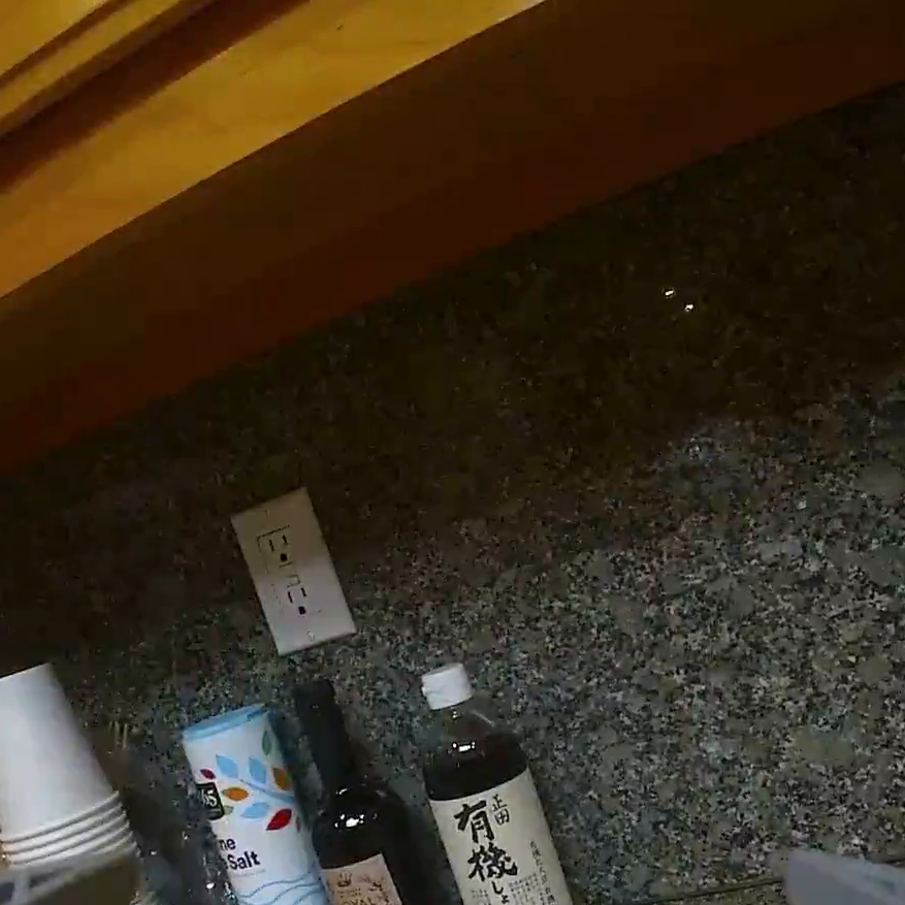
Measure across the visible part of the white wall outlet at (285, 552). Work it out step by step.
Physical span ≈ 11.1 cm
Edge pixels: (267, 501), (318, 642)
Span in pixels = √((318 - 267)² + (642 - 501)²) = 150 px
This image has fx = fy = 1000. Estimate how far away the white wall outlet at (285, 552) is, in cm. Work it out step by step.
Distance = focal length · physical span / span in pixels = 1000 · 11.1 / 150 = 74.0 cm
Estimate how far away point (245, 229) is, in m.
0.475
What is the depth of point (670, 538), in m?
0.638
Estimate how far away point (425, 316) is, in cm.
66.7
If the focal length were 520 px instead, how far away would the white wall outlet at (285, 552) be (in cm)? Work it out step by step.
Distance = focal length · physical span / span in pixels = 520 · 11.1 / 150 = 38.5 cm
